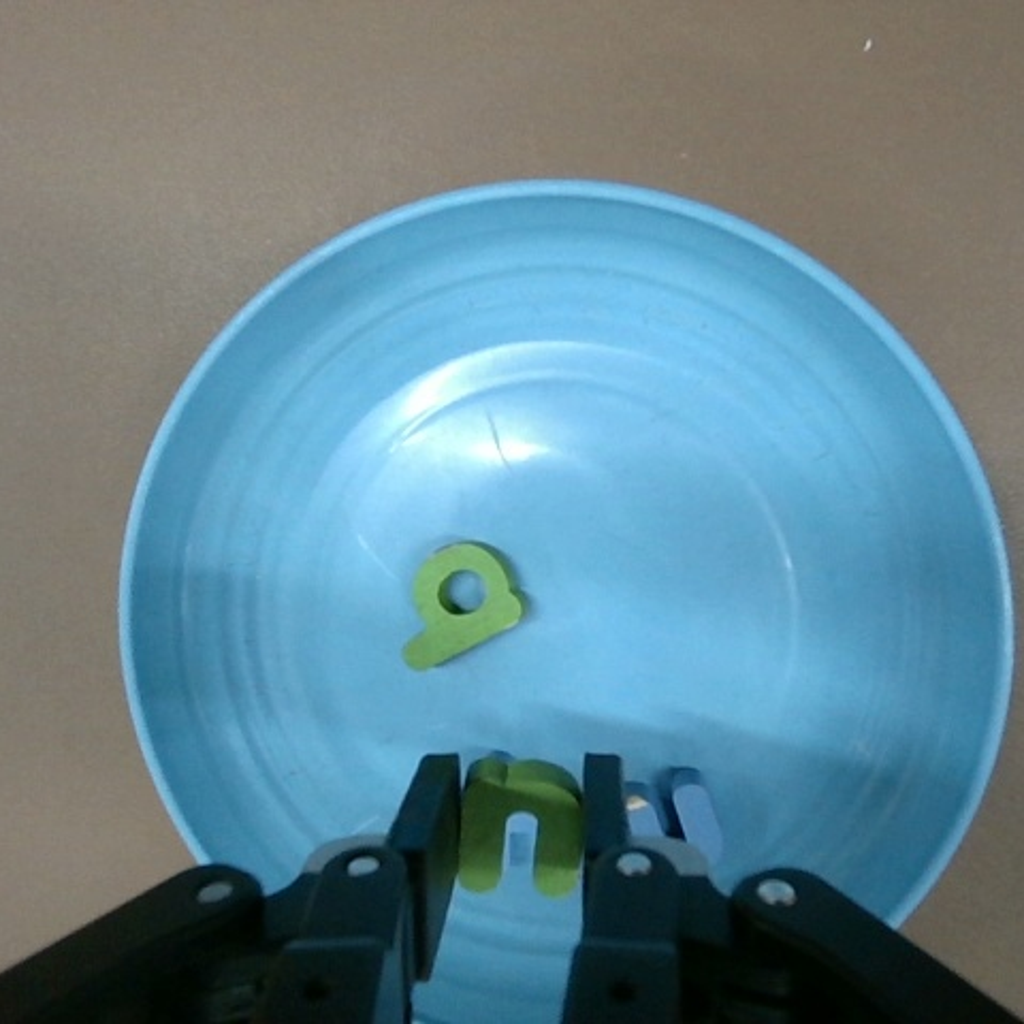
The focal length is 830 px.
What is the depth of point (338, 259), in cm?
18.1
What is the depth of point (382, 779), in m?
0.208
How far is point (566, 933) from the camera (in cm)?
20.3
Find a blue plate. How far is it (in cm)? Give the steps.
Location: (602, 382)
Endpoints: (131, 518), (1005, 566)
Span in pixels = √((1005 - 131)² + (566 - 518)²) = 875 px
True span ≈ 19.2 cm
Distance = focal length × true span / span in pixels = 830 × 19.2 / 875 = 18.2 cm
